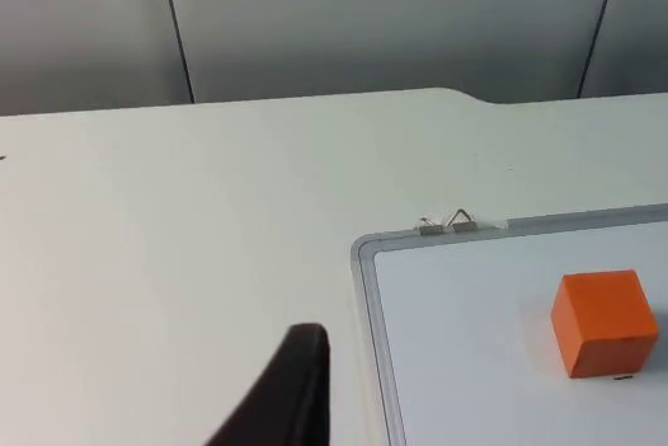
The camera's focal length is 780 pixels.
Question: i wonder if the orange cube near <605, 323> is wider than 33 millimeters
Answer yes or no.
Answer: Yes

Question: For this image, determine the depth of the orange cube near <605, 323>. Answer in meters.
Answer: 0.488 meters

